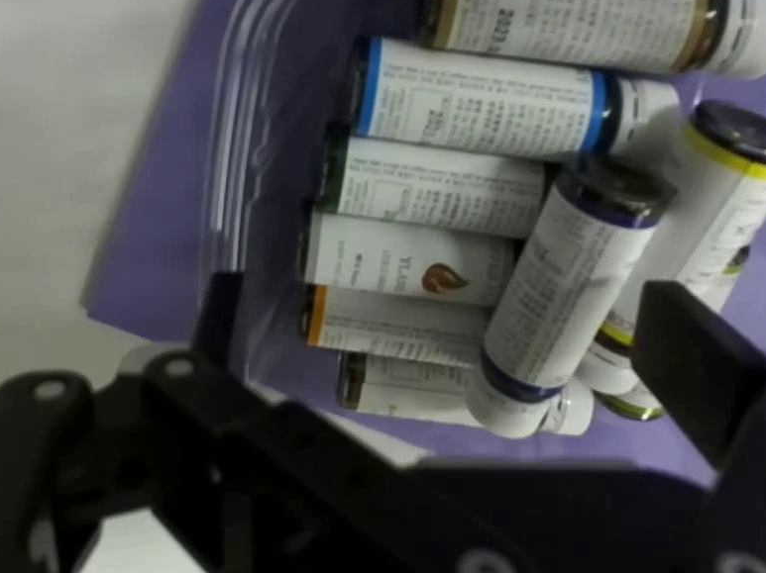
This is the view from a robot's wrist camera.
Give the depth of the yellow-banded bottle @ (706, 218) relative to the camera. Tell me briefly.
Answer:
The yellow-banded bottle @ (706, 218) sits 16.1 cm from the camera.
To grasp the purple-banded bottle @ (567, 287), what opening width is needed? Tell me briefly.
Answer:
In reality, the purple-banded bottle @ (567, 287) is 2.3 cm wide.
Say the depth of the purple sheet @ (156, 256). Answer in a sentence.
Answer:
The purple sheet lies at roughly 23.6 cm from the camera.
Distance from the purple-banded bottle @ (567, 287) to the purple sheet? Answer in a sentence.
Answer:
The distance of the purple sheet from the purple-banded bottle @ (567, 287) is about 12.9 cm.
